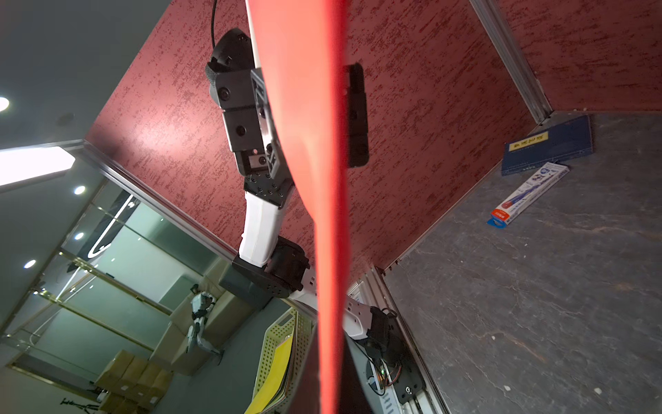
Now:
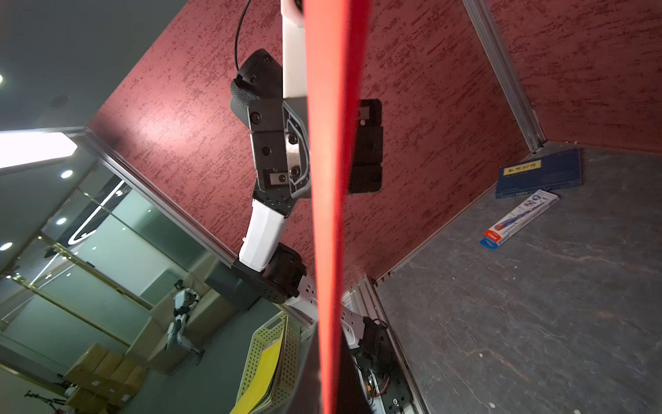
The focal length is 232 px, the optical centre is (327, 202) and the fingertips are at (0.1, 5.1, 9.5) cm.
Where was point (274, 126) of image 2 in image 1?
[246, 102]
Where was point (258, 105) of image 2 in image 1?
[226, 80]
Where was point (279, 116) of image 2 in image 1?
[250, 90]
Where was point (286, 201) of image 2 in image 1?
[278, 190]
